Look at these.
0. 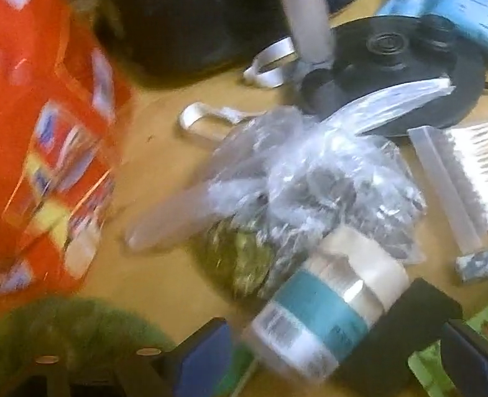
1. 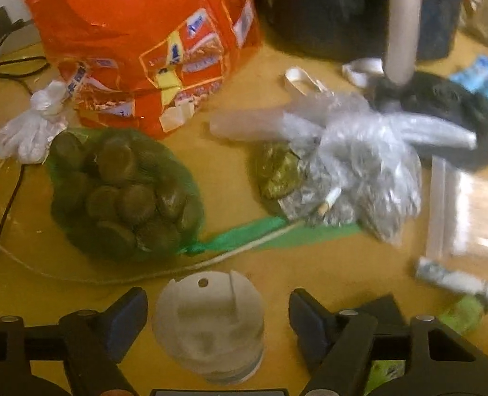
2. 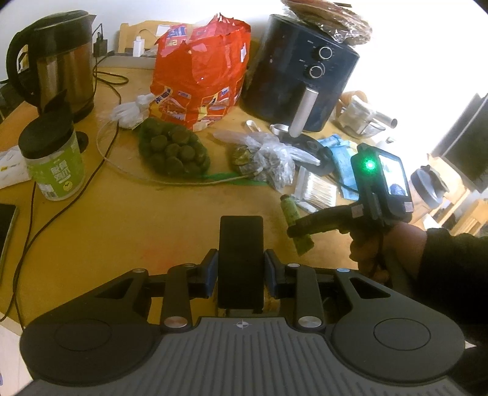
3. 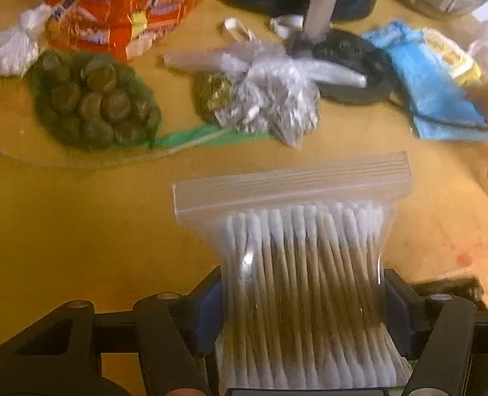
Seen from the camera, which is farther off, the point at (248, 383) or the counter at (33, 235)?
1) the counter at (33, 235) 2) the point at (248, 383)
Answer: 1
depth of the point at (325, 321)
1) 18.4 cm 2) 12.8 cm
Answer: 2
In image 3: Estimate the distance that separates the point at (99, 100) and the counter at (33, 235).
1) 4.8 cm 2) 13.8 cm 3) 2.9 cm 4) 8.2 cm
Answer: 2
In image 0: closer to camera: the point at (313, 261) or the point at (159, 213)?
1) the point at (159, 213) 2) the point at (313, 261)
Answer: 2
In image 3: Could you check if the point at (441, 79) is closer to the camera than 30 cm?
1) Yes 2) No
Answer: 2
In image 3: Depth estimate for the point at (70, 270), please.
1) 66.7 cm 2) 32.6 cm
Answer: 2
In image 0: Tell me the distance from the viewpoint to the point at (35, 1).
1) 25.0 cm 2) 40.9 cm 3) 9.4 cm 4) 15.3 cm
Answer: 1
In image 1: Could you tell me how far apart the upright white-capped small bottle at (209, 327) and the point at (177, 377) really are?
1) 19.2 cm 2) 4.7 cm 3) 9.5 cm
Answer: 3
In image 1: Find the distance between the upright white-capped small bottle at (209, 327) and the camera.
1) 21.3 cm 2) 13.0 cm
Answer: 2
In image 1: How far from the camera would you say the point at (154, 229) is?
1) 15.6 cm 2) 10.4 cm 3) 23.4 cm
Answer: 3
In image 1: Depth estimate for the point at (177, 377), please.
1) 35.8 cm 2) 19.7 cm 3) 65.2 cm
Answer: 2
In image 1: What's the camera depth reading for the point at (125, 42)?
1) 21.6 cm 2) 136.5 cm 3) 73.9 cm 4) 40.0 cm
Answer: 1
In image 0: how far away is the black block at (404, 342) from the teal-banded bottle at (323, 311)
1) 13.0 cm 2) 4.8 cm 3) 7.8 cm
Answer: 2
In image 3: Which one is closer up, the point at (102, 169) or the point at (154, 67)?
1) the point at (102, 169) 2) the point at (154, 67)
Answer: 1
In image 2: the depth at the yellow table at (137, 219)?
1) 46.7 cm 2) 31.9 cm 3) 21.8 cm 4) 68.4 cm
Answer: 2
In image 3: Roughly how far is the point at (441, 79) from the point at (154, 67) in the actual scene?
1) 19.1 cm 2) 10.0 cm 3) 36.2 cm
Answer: 3
